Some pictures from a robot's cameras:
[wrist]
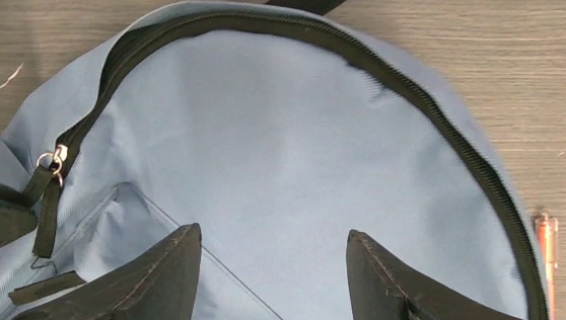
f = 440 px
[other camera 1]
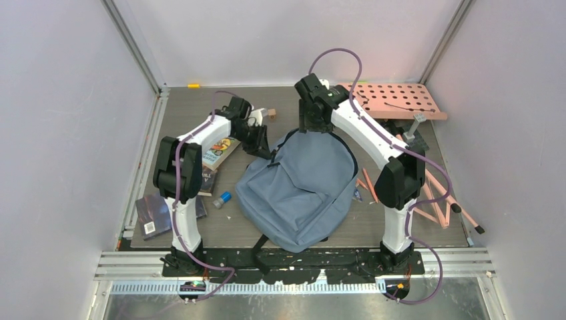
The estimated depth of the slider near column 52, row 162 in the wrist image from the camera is 23.8 centimetres.
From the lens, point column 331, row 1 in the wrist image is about 28.0 centimetres away.
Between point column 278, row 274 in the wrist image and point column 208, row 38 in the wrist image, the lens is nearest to point column 208, row 38 in the wrist image.
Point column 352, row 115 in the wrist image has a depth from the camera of 23.4 centimetres.
